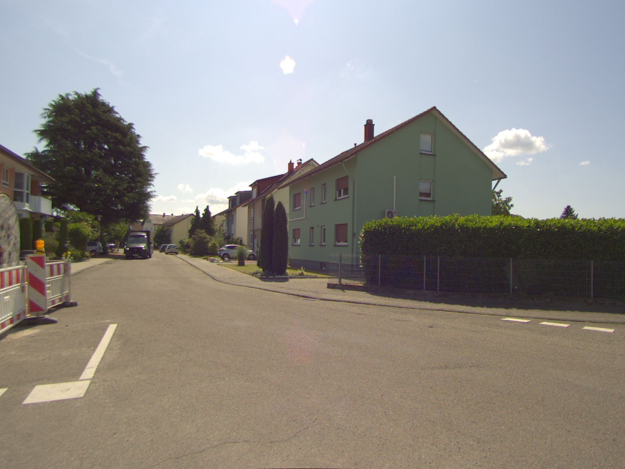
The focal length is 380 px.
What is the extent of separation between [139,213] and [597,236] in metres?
45.2

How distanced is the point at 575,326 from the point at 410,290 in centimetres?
514

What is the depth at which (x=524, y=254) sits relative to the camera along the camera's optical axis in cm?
1189

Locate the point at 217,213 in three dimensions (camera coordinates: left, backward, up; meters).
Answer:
(17.39, -70.29, 3.62)

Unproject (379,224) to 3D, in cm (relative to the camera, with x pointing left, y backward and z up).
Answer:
(-235, -1351, 32)

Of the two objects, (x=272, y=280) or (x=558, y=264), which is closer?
(x=558, y=264)

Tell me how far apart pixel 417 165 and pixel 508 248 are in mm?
12249

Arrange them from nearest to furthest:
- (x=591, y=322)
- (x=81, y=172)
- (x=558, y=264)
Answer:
(x=591, y=322) → (x=558, y=264) → (x=81, y=172)

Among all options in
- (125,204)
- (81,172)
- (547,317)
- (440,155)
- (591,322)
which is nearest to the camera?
(591,322)

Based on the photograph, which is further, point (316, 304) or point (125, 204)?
point (125, 204)

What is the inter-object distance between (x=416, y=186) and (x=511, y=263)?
39.4 feet

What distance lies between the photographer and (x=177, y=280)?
1473 cm

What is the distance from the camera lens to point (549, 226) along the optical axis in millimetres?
11883

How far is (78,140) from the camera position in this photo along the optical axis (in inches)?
2038

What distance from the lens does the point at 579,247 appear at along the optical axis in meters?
11.6

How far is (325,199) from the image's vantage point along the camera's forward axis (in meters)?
25.1

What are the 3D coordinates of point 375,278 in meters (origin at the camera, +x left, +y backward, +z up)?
(-2.19, -13.48, -1.46)

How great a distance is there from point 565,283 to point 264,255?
12.0 metres

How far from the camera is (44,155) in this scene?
43.1 metres

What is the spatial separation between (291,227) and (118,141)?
107 feet

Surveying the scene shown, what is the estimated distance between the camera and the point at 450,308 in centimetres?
985

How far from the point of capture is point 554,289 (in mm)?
11742
